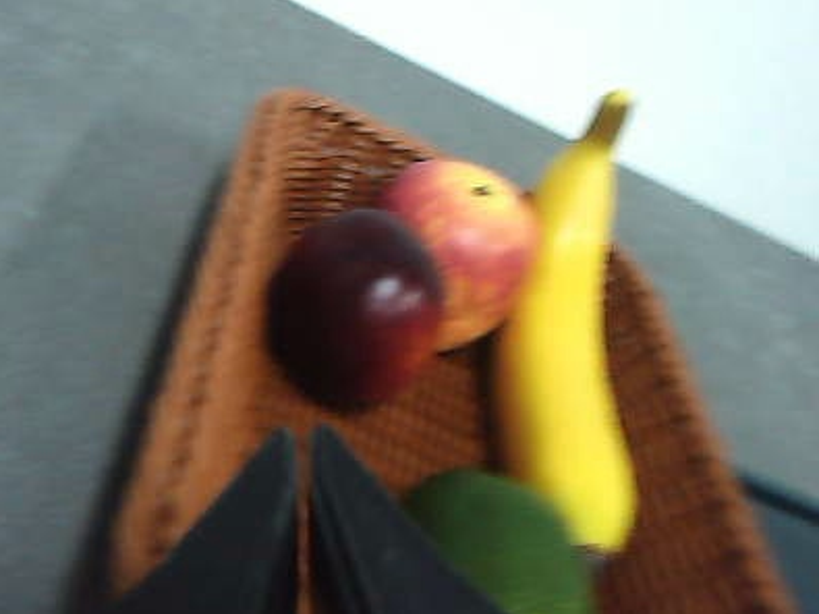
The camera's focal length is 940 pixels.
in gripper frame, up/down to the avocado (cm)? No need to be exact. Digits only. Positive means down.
+9
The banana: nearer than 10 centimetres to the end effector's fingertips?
no
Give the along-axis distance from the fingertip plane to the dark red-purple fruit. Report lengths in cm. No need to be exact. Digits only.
18
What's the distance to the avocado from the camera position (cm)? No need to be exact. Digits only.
24
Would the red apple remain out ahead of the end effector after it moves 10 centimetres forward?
yes
